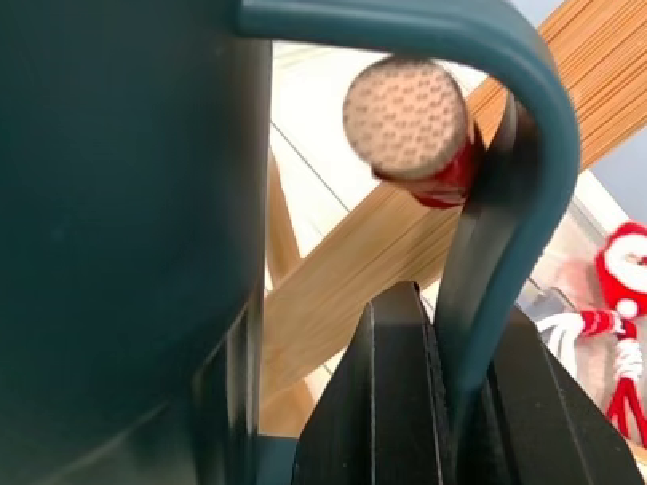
> From this vantage point, how far off is the peg @ 406,120? (Unit: millimeters)
approx. 61 mm
> what depth is the point at 459,345 at
(Unit: millimeters)
approx. 69 mm
> Please compute the straight-line distance between the point at 492,294 and the peg @ 406,120. (Unit: millimeters)
approx. 20 mm
> How much is the distance from the point at 459,345 to the point at 623,42? (Unit: millimeters)
approx. 60 mm
> Which is closest to the camera between the point at 412,391 and the point at 627,5?
the point at 412,391
> Order the point at 623,42 and the point at 492,294 by distance to the camera: which is closest?
the point at 492,294
> Of the point at 365,228 and the point at 174,473, which sits deeper in the scene?
the point at 365,228
